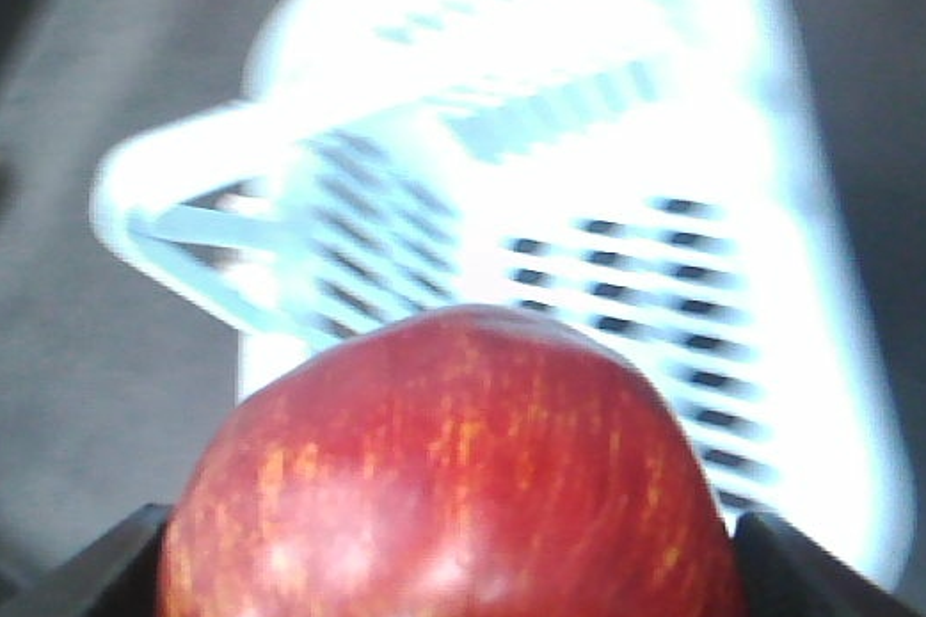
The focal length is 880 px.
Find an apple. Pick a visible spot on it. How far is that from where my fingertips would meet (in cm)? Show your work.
Where the fingertips would meet: pixel (478, 573), depth: about 12.0 cm
Apple: pixel (452, 585), depth: about 7.4 cm
Forward = object depth - fingertip depth = 7.4 - 12.0 = -4.6 cm
Right of the fingertips: about -0.2 cm
Down from the fingertips: about -1.1 cm
Total distance = sqrt(forward^2 + right^2 + down^2) = sqrt((-4.6)^2 + (-0.2)^2 + (-1.1)^2) = 4.7 cm
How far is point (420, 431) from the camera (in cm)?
9.6
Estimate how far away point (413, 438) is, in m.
0.096
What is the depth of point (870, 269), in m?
0.408
